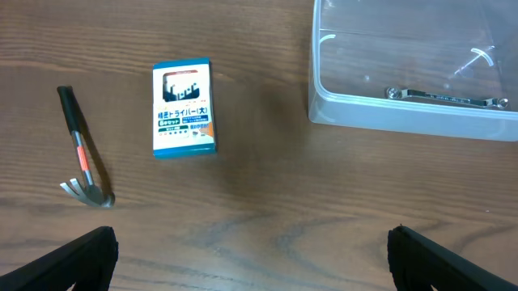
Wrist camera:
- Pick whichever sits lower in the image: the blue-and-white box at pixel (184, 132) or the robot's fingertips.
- The robot's fingertips.
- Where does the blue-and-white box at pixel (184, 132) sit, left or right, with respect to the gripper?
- Left.
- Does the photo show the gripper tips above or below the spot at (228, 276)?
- Above.
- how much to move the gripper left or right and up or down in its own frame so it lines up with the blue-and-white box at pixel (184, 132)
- 3.8 inches left and 2.3 inches down.
